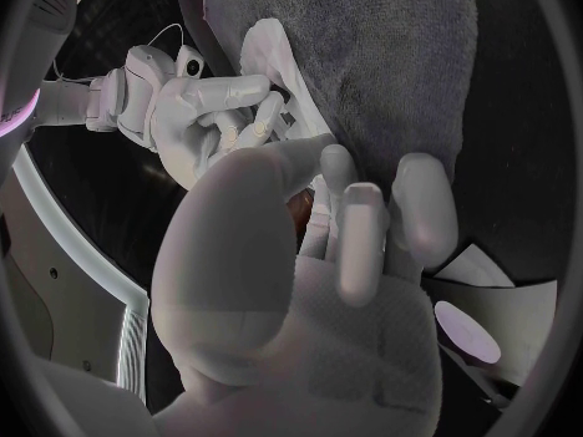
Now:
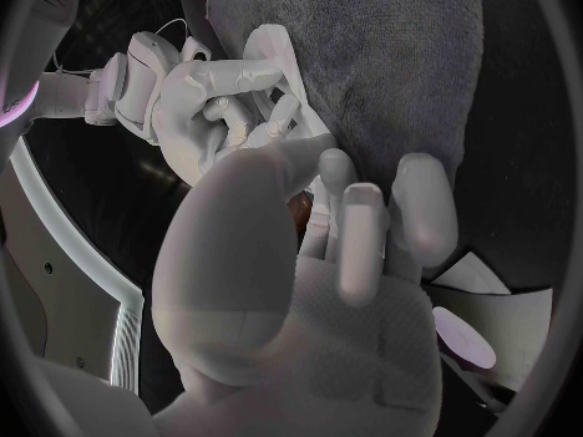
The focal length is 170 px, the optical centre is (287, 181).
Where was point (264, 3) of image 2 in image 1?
[259, 0]
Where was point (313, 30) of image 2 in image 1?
[307, 24]
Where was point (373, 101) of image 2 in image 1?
[368, 92]
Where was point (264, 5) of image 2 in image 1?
[259, 2]
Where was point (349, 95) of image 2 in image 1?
[345, 88]
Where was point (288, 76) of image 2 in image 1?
[284, 74]
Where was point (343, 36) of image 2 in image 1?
[336, 29]
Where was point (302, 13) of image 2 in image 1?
[295, 8]
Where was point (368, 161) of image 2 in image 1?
[366, 154]
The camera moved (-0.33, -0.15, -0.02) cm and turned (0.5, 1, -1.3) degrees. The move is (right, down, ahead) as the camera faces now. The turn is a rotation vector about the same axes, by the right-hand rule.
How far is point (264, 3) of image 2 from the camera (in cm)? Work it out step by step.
In image 1: (259, 0)
Lens distortion: too large to triangulate
Depth by eye ≈ 9.9 cm
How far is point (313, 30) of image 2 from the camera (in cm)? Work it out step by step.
In image 1: (307, 24)
Lens distortion: too large to triangulate
Depth by eye ≈ 8.3 cm
